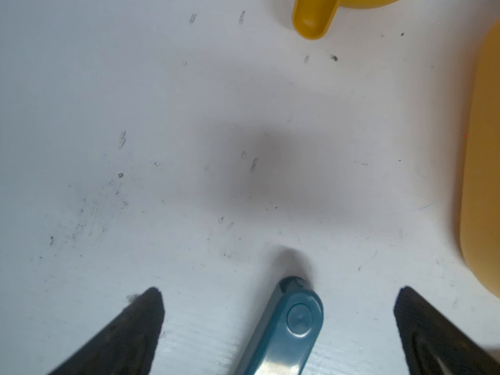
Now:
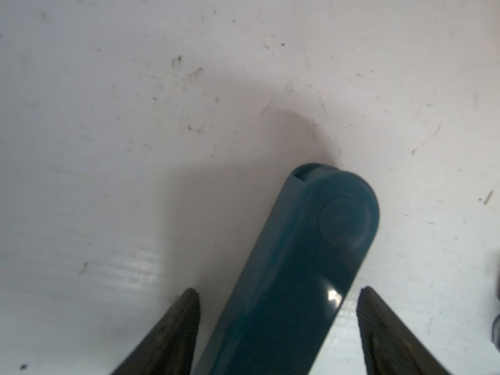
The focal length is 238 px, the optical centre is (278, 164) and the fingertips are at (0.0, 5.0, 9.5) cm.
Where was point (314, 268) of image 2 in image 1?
[284, 346]
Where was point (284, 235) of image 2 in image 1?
[269, 324]
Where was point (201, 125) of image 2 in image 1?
[230, 253]
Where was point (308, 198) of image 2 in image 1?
[282, 303]
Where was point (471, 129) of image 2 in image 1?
[399, 253]
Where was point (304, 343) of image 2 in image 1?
out of view
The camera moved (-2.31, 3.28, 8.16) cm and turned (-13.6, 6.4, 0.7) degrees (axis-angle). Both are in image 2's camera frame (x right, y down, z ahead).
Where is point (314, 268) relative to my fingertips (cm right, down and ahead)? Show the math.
In image 1: (284, 346)
Lens distortion: small
Without the rotation = (284, 346) rotated by (13.6, -6.4, -0.7) degrees = (260, 269)
Disparity in x = 260 - 314 = -54 px
Pixels from centre = 260 - 278 = -18 px
Depth = (focal length * move right - pixels from centre * move ahead) / disparity = (238 * (-2.31) - (-18) * 8.16) / (-54) = (-549.78 - (-146.88)) / (-54) = -402.9 / (-54) = 7.5 cm
Right of the camera ≈ 1.2 cm
Down from the camera ≈ 3.1 cm
From the fingertips = (right, down, depth) - fingertips = (1.2, 3.1, 7.5) - (0.0, 5.0, 9.5) = (1.2, -1.9, -2.0) cm
Between the fingers? no
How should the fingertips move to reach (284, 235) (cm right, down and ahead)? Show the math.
In image 1: (269, 324)
Lens distortion: small
Without the rotation = (269, 324) rotated by (13.6, -6.4, -0.7) degrees = (246, 253)
Disparity in x = 246 - 284 = -38 px
Pixels from centre = 246 - 278 = -32 px
Depth = (focal length * move right - pixels from centre * move ahead) / disparity = (238 * (-2.31) - (-32) * 8.16) / (-38) = (-549.78 - (-261.12)) / (-38) = -288.66 / (-38) = 7.6 cm
Right of the camera ≈ 0.2 cm
Down from the camera ≈ 2.1 cm
From the fingertips = (right, down, depth) - fingertips = (0.2, 2.1, 7.6) - (0.0, 5.0, 9.5) = (0.2, -2.9, -1.9) cm
Between the fingers? no
